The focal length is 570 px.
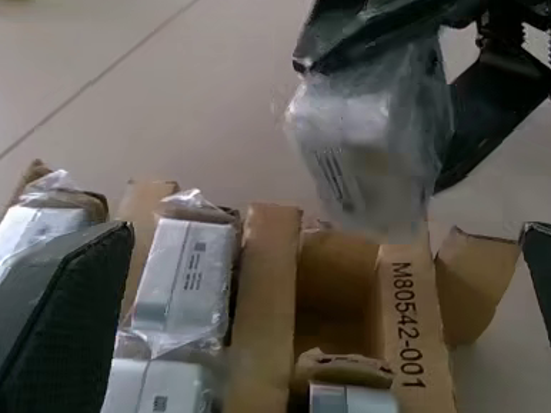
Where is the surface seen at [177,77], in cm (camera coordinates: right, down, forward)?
(-5.3, -7.0, 30.6)

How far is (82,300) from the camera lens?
0.08m

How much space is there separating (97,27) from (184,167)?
13.9 cm

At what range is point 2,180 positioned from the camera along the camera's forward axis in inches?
9.37

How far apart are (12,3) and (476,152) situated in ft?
1.01

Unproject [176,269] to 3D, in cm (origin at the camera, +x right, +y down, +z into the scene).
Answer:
(-2.7, 1.7, 15.2)

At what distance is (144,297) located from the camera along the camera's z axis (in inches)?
5.74

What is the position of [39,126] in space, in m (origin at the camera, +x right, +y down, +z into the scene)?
(-0.112, -0.038, 0.267)

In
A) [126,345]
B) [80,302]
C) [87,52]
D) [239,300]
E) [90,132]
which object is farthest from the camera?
[87,52]

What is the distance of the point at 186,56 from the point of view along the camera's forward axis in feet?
1.06

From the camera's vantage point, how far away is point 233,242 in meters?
0.16

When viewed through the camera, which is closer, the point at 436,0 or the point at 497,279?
the point at 436,0

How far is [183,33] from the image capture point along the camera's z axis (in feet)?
1.11

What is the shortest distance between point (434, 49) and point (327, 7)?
27mm

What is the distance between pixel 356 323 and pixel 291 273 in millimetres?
38

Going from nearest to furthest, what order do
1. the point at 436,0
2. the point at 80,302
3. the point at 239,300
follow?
the point at 80,302 → the point at 436,0 → the point at 239,300

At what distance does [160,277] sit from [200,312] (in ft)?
0.05

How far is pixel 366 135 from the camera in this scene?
0.373 feet

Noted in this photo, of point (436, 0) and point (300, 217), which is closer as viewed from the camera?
point (436, 0)

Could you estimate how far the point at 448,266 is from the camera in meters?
0.17

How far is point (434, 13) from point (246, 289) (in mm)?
91

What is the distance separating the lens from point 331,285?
0.594ft
